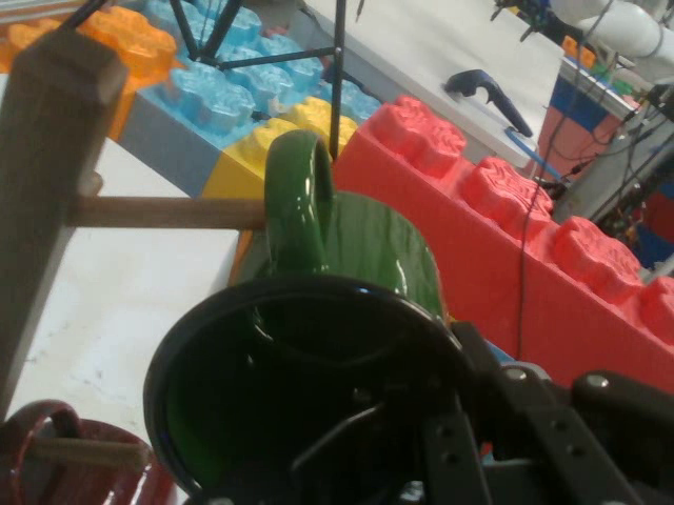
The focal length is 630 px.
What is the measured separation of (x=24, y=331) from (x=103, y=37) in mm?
794

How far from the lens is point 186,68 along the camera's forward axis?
98.2cm

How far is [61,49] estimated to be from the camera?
15.1 centimetres

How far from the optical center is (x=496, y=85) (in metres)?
1.331

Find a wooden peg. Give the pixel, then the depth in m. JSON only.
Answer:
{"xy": [169, 213], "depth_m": 0.175}

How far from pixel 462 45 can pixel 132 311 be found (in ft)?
4.621

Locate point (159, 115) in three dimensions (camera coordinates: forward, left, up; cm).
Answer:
(91.8, 25.6, 19.6)

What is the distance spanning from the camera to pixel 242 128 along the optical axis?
0.971 meters

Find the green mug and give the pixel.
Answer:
[305, 409]

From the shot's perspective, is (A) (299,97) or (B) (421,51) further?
(B) (421,51)

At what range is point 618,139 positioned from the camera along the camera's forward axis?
1.897m

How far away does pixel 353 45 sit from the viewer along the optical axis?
130.1 centimetres

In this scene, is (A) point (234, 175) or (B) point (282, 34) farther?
(B) point (282, 34)

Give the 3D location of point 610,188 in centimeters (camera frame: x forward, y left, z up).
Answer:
(184.1, -77.9, 18.0)

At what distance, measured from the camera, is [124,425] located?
0.442 meters

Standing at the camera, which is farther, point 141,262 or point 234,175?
point 234,175

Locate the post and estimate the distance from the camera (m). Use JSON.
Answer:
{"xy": [47, 180], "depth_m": 0.165}

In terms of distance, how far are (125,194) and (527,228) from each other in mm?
497

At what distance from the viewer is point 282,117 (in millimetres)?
1059

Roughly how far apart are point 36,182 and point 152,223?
1.20 inches
